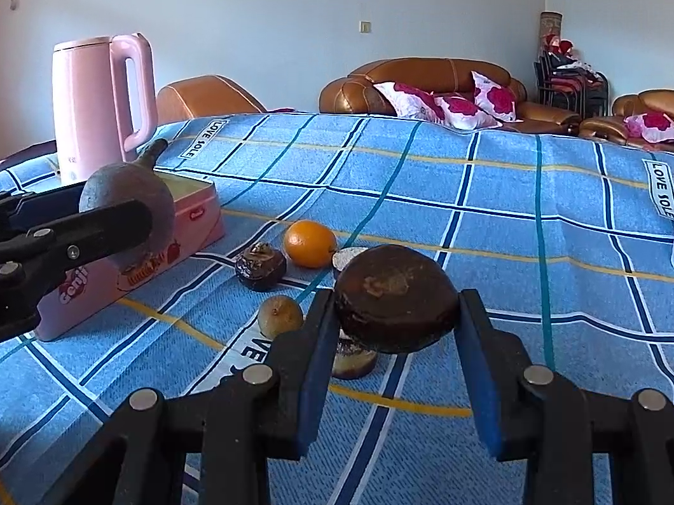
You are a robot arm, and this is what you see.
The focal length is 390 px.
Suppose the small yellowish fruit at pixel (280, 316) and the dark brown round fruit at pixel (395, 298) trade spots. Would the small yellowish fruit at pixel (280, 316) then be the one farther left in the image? No
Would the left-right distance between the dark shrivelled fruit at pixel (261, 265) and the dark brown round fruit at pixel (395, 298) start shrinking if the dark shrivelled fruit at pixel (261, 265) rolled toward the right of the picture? Yes
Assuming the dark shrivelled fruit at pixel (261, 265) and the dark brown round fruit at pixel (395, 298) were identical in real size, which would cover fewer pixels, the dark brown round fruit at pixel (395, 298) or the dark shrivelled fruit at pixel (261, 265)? The dark shrivelled fruit
